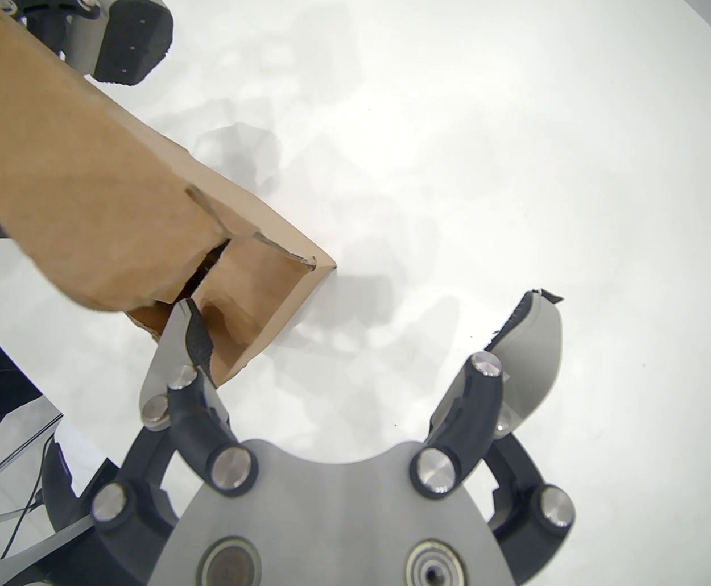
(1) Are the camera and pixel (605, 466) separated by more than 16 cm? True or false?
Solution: True
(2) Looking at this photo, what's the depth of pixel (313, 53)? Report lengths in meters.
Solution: Around 0.179 m.
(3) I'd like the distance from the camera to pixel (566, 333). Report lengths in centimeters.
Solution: Approximately 19.6 cm.
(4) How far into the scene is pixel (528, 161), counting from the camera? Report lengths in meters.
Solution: Roughly 0.184 m.
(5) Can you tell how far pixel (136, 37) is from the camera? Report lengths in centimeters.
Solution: Looks like 11.3 cm.
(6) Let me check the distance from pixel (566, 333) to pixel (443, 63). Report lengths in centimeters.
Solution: The distance is about 21.0 cm.
